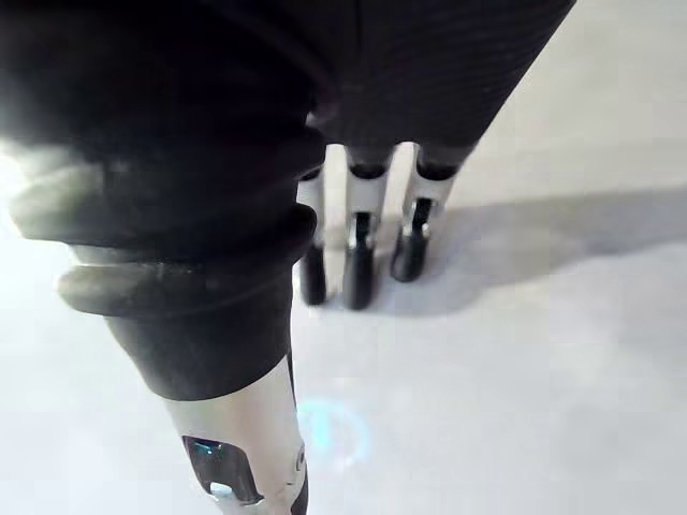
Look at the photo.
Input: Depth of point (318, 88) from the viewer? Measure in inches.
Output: About 2.7 in.
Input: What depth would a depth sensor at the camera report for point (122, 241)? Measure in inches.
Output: About 2.1 in.
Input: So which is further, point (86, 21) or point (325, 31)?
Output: Point (325, 31).
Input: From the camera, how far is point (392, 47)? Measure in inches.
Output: About 2.8 in.
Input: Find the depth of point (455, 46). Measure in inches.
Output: About 2.8 in.
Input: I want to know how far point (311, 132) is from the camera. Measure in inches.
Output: About 2.8 in.
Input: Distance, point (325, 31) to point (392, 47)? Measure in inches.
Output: About 0.7 in.
